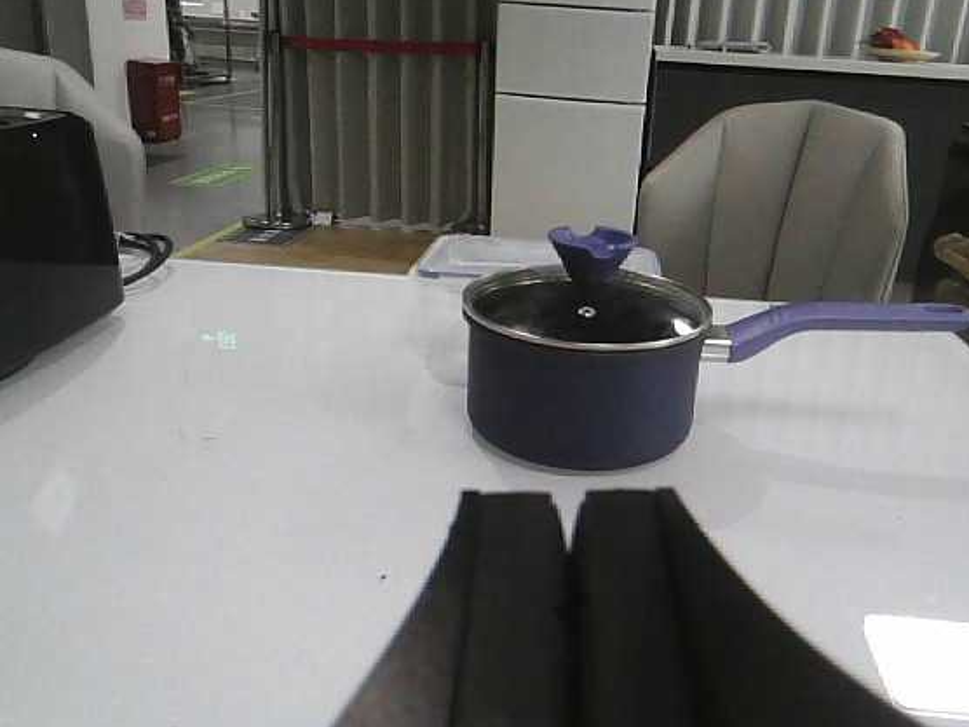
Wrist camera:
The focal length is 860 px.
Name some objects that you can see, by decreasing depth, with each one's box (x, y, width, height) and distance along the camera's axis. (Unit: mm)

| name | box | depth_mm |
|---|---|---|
| beige chair | [0, 49, 146, 181] | 1584 |
| beige chair | [638, 101, 270, 201] | 1561 |
| black appliance | [0, 106, 124, 272] | 658 |

